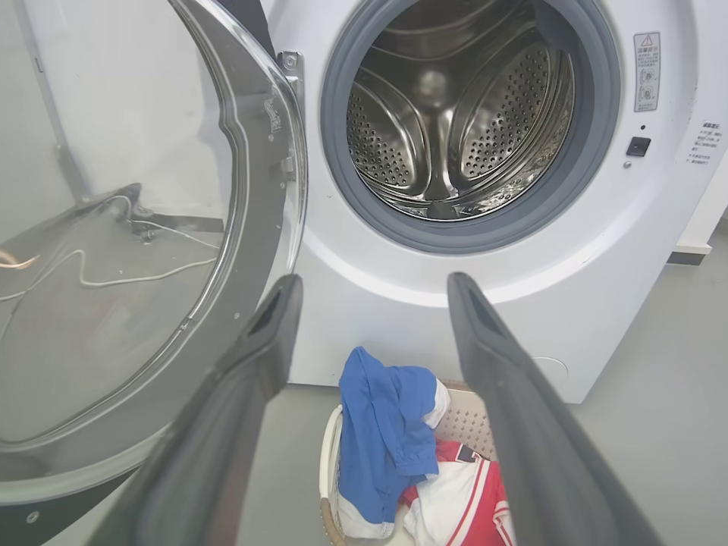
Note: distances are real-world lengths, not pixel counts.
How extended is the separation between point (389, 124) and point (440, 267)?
408 mm

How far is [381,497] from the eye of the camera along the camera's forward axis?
1.554 feet

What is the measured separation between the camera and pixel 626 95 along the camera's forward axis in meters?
0.39

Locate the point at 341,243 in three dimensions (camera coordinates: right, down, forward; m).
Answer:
(-0.031, -0.042, 0.523)

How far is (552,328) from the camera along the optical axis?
56.2 cm

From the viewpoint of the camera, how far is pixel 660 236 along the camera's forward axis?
46.0 centimetres

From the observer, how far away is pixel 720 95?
14.23 inches

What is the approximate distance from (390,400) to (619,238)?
373 millimetres

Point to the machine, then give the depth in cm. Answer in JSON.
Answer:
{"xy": [617, 227], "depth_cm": 46.9}

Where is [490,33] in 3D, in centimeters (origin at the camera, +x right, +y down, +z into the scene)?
(23.2, -44.1, 65.5)

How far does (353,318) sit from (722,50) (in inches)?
21.25

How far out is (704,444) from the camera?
0.63m

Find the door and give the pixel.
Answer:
(87, 265)

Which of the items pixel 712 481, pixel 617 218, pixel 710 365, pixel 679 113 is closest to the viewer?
pixel 679 113

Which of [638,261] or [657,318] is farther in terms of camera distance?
[657,318]

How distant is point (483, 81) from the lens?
2.360ft

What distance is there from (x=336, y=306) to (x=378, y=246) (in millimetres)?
116

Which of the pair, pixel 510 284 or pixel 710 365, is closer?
pixel 510 284

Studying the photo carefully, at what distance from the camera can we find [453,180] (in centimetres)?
84.3
